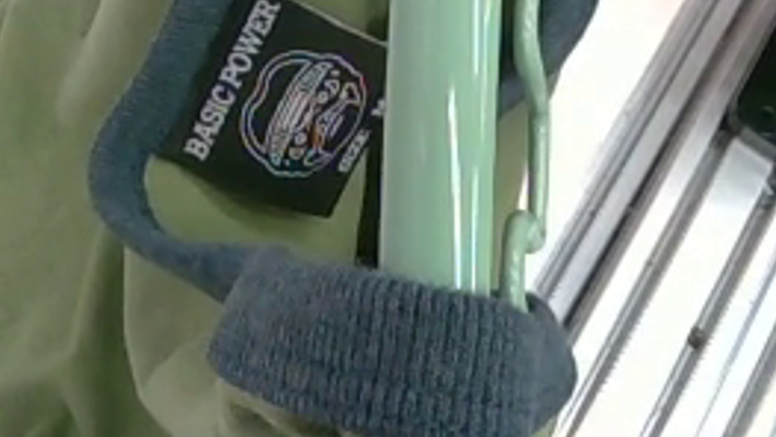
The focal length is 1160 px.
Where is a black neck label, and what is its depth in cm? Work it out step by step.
Location: (278, 122)
Edge pixels: (242, 194), (324, 18)
Apparent span = √((324 - 242)² + (194 - 18)²) = 194 px
Real span ≈ 3.8 cm
Distance from the camera = focal length × real span / apparent span = 1160 × 3.8 / 194 = 22.7 cm
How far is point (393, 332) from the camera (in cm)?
11.5
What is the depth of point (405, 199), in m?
0.118
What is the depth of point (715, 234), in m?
0.485
